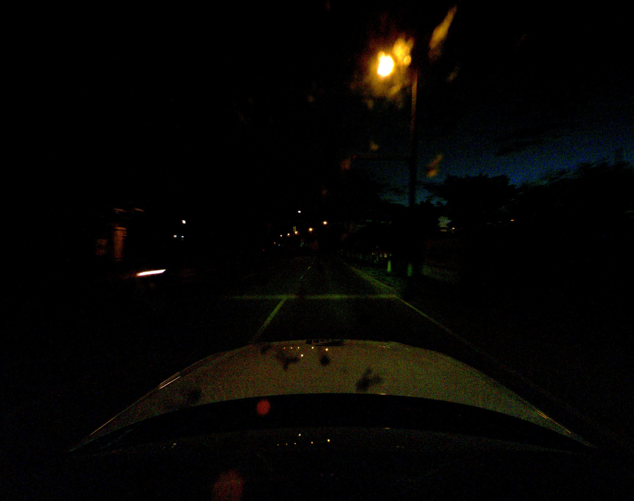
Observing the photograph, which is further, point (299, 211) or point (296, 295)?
point (299, 211)

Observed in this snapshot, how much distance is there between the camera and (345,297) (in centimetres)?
734

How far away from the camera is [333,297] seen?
7364mm

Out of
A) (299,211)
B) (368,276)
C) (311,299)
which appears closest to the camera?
(311,299)

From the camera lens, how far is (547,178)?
18352 millimetres

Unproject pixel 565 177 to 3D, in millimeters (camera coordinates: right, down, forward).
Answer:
(17910, -5150, 17403)

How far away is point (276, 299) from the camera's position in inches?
279

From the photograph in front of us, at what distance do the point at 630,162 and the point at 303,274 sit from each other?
830 inches

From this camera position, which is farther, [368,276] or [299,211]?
[299,211]

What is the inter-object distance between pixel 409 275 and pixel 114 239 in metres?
16.6

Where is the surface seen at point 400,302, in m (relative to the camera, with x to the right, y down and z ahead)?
(2.22, 1.50, 6.69)

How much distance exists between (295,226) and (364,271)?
36.6 meters

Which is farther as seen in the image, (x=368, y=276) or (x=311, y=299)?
(x=368, y=276)

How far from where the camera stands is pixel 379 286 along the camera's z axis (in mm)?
9620

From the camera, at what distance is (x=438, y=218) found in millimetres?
40228

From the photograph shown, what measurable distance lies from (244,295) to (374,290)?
14.9 feet

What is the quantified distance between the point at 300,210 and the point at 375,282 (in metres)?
32.3

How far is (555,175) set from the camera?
18.4 meters

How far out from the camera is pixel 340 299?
7.07 m

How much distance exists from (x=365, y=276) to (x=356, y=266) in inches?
225

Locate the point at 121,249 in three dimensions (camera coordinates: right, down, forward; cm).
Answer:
(-1150, 2, 1364)

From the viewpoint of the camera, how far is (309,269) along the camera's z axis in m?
17.4

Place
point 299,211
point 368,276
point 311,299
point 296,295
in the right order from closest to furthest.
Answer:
point 311,299
point 296,295
point 368,276
point 299,211
